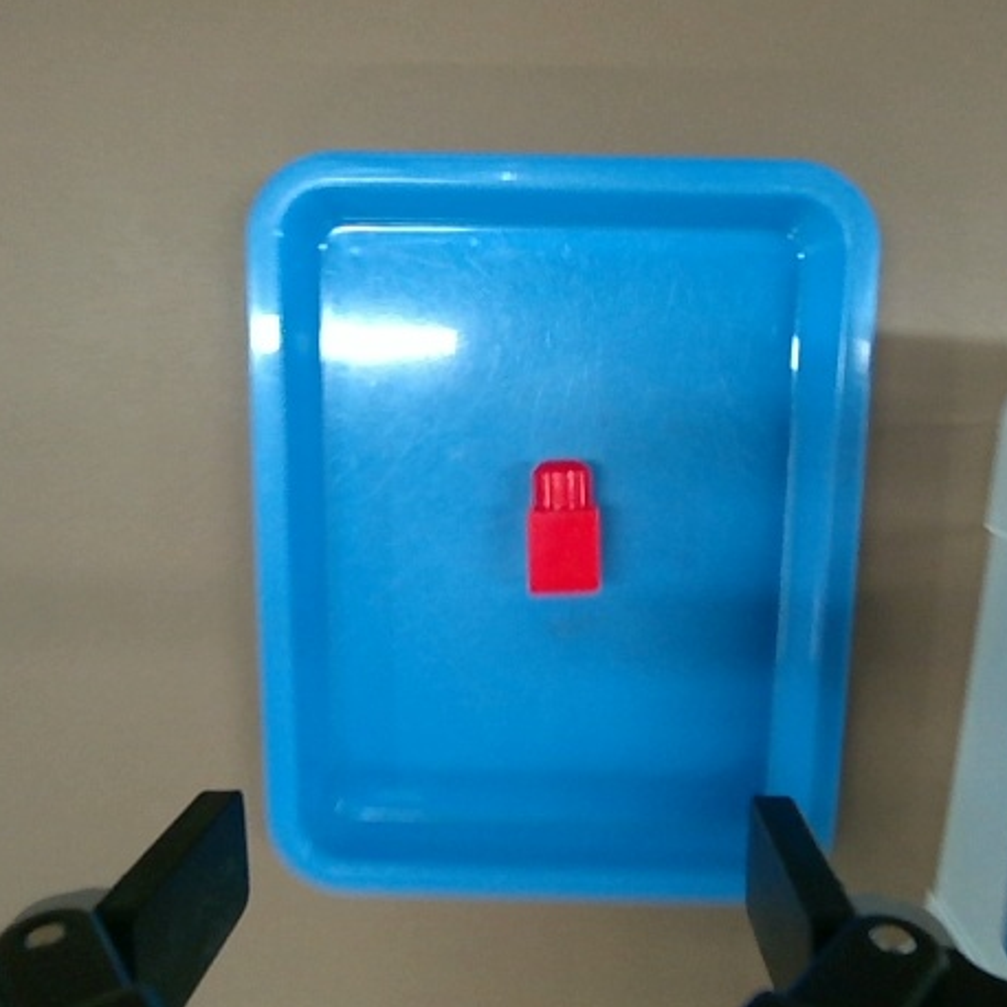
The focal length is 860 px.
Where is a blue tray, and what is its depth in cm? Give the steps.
Position in the image: (471, 317)
Edge pixels: (550, 894), (564, 160)
Apparent span = √((564 − 550)² + (894 − 160)²) = 734 px
Actual span ≈ 33.1 cm
Depth = focal length × actual span / apparent span = 860 × 33.1 / 734 = 38.8 cm
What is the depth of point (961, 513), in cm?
40.2
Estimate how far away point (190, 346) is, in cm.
38.8
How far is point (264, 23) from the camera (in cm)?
36.6
